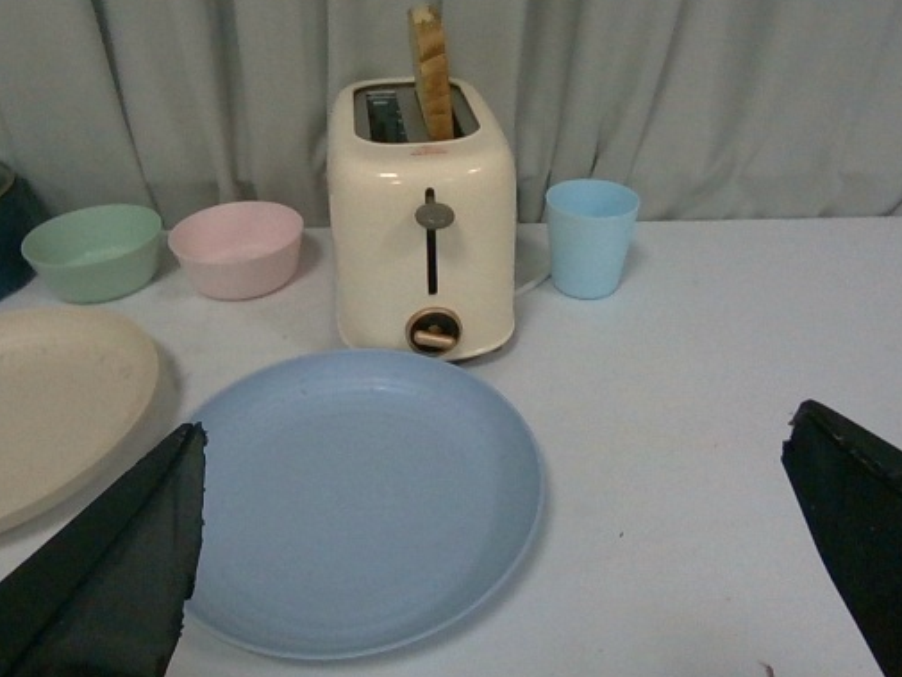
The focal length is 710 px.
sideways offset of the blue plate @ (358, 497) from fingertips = Left by 1.6 inches
